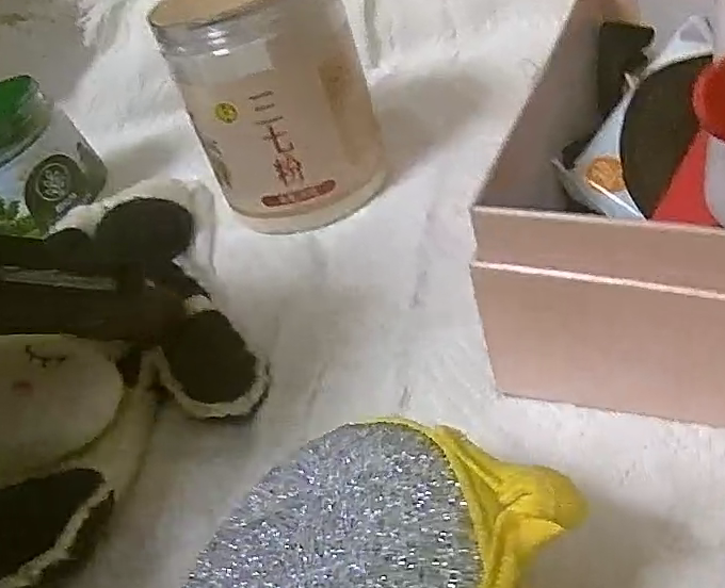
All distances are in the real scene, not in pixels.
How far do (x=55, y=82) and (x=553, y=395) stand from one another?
15.22 inches

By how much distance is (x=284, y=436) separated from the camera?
0.24m

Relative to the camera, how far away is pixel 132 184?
40.3 cm

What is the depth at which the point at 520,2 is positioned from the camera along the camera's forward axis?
413 mm

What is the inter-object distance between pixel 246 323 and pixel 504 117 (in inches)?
6.18

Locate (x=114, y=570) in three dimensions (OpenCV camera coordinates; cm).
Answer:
(-7.5, 8.1, 22.1)

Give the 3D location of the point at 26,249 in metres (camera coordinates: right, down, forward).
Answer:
(-0.081, -0.013, 0.181)

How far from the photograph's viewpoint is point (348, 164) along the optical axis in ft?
1.05

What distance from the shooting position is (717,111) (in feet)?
0.55

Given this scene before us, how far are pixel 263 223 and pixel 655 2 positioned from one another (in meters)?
0.20

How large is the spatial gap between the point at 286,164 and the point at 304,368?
0.09 m

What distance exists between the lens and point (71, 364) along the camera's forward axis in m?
0.24

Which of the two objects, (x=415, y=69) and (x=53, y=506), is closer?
(x=53, y=506)

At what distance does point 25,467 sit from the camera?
22.9 cm

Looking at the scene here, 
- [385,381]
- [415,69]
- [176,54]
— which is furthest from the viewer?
[415,69]

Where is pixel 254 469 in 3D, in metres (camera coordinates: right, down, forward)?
(-0.033, 0.053, 0.237)

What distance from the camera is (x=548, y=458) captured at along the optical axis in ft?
0.70

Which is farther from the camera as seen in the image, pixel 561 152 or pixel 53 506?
pixel 561 152

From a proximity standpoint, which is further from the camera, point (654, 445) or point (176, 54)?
point (176, 54)

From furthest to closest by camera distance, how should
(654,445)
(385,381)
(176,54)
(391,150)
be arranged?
(391,150) > (176,54) > (385,381) > (654,445)

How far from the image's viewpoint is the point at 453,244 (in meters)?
0.30

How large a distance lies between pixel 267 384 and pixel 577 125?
0.465ft

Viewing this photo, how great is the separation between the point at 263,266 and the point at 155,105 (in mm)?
190
